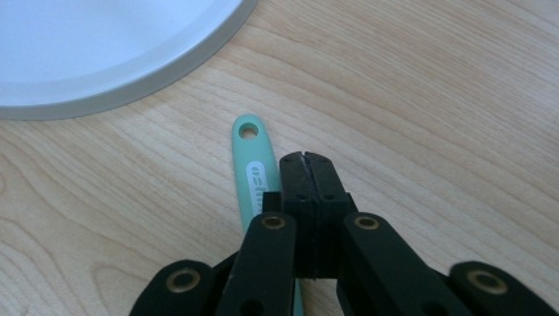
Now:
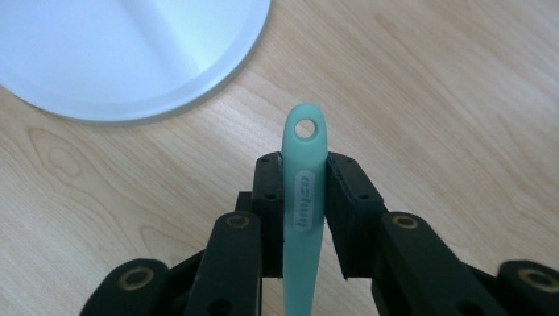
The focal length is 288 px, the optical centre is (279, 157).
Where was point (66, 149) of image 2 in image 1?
out of view
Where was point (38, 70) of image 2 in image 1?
out of view
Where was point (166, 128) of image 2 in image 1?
[136, 112]
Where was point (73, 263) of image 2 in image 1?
out of view
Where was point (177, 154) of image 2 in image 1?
[152, 147]
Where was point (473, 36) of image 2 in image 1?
out of view
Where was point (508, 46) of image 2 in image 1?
out of view
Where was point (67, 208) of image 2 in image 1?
out of view
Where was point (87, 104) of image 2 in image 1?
[17, 86]
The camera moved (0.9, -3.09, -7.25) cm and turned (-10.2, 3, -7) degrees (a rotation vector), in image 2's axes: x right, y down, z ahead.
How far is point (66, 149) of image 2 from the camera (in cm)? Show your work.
Match in image 1: out of view, so can't triangulate
Estimated depth: about 18.5 cm
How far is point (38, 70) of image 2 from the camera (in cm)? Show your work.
Match in image 1: out of view, so can't triangulate
Estimated depth: about 18.1 cm
